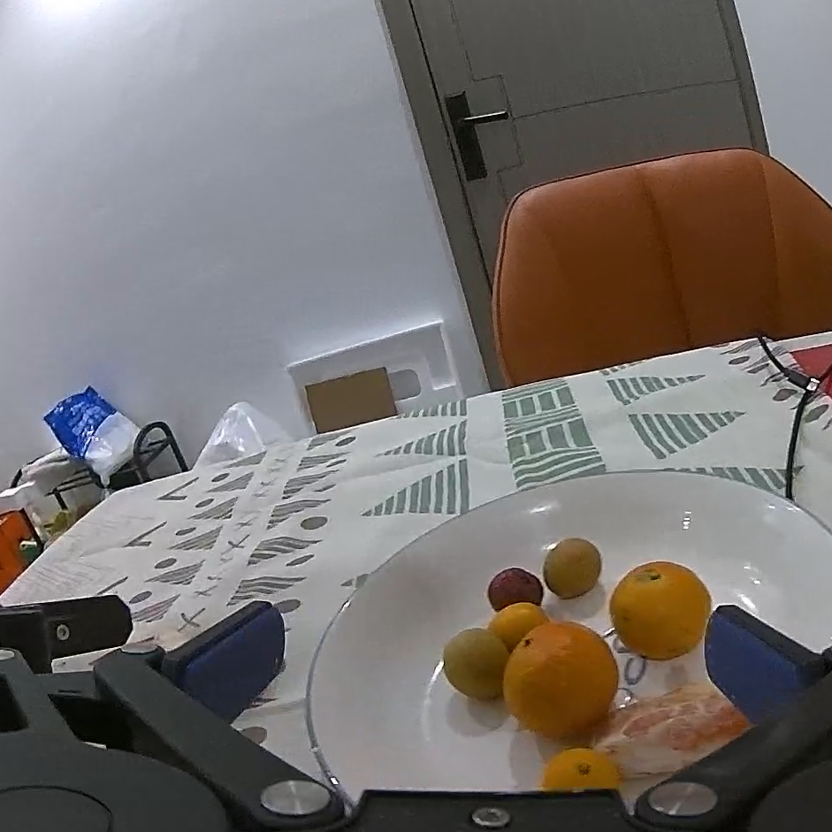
- The red fruit seen at <514, 586> is where the white plate seen at <385, 718> has to end up. Which way does it move, left or right?
- right
- For grasp planning: is the width of the brown round fruit seen at <572, 562> more than 1 centimetre? Return a boolean.
- true
- With the brown round fruit seen at <572, 562> as the reference, is the white plate seen at <385, 718> down or up on screen?
- down
- Within the camera frame, is the red fruit seen at <514, 586> situated up or down from the white plate seen at <385, 718>?
- up
